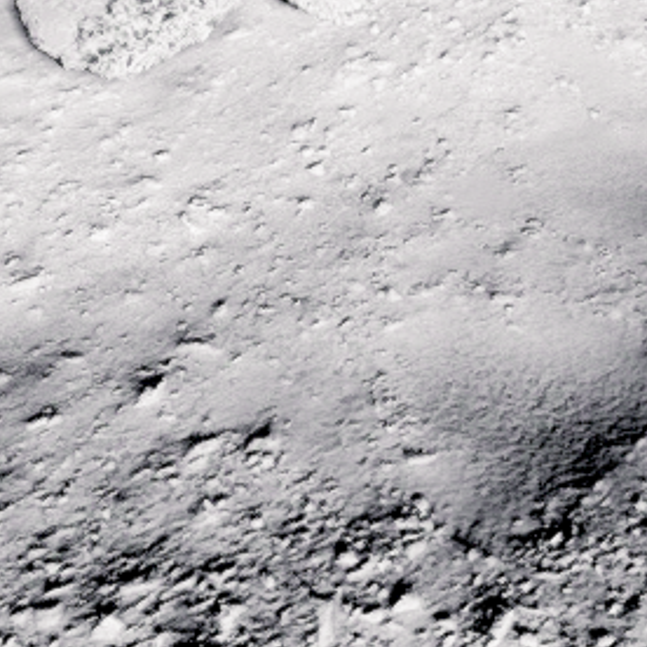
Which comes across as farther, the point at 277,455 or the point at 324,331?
the point at 324,331

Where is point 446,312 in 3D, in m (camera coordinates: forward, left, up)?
(2.76, -0.45, 0.02)

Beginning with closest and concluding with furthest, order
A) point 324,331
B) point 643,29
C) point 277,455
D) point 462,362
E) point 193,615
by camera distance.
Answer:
1. point 193,615
2. point 277,455
3. point 462,362
4. point 324,331
5. point 643,29

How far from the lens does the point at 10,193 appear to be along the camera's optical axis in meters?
3.64

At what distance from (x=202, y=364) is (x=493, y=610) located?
1.36 m

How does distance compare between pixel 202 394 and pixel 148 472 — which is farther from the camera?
pixel 202 394

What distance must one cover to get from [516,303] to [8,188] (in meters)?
2.41

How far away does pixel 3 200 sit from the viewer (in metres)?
3.61

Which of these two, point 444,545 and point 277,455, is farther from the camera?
point 277,455

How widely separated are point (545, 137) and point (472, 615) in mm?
2461

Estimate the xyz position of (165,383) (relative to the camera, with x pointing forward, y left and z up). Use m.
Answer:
(2.67, 0.55, -0.23)

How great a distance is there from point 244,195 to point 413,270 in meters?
0.95

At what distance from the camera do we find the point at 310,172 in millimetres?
3565

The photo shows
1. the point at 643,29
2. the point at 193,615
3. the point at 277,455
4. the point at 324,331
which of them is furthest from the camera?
the point at 643,29

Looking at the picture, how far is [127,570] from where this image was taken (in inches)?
82.0

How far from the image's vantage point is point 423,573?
77.1 inches

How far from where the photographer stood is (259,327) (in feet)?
9.30

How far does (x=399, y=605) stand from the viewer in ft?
6.21

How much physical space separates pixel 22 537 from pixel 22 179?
2028 mm

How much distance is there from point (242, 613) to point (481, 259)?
5.52ft

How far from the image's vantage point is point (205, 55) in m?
4.16

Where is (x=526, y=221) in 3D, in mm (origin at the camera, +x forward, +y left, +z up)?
(3133, -837, 396)

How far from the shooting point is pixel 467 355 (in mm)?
2581
